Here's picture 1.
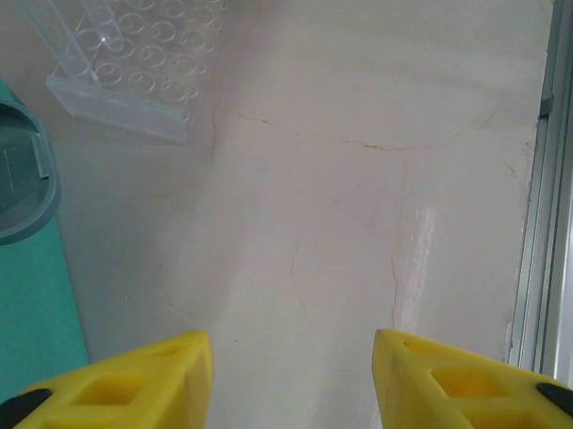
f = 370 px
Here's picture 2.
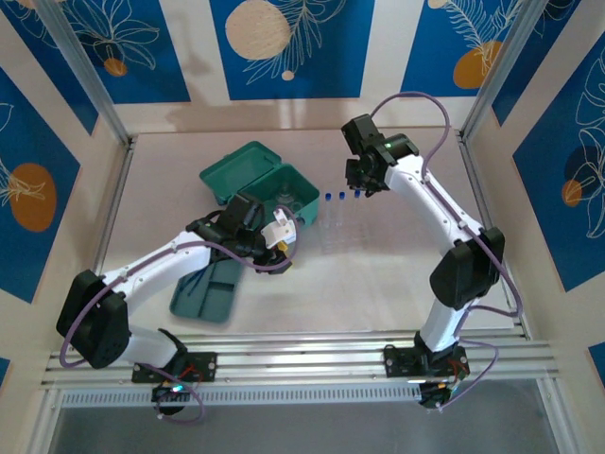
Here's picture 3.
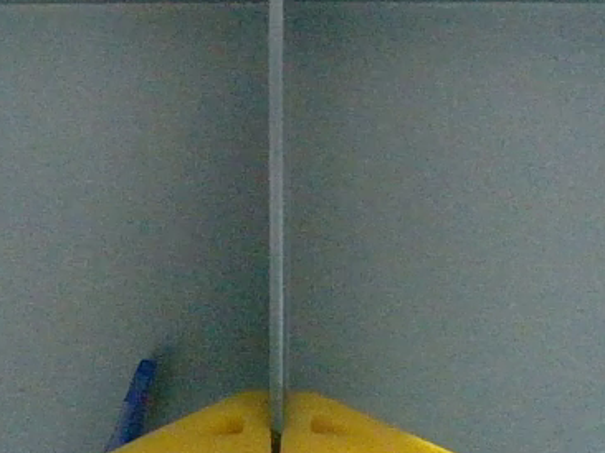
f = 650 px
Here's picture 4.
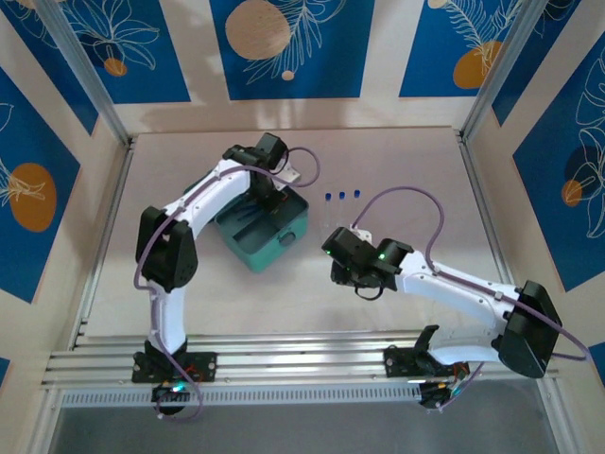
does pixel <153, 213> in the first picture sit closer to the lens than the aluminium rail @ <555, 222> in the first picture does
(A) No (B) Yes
(B)
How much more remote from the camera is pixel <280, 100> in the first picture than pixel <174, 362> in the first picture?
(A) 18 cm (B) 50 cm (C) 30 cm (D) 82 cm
(A)
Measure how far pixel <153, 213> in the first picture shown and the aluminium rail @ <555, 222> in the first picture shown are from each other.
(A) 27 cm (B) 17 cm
(A)
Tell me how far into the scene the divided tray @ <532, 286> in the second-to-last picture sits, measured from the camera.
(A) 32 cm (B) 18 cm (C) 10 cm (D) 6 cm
(C)
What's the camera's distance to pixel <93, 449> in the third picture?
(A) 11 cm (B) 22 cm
(A)
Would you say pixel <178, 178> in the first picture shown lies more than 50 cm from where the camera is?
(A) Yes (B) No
(B)
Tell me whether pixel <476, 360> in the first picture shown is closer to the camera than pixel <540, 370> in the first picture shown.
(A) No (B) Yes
(B)
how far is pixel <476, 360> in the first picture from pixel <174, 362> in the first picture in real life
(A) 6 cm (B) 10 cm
(A)
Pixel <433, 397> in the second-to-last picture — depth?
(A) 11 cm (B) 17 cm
(A)
